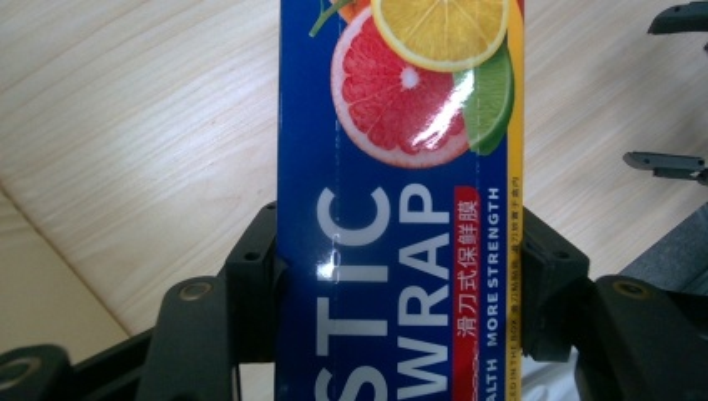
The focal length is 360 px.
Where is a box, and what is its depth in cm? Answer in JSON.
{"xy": [401, 134], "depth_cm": 7.9}
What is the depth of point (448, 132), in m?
0.08
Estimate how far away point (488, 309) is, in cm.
7.8
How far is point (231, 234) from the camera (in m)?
0.25
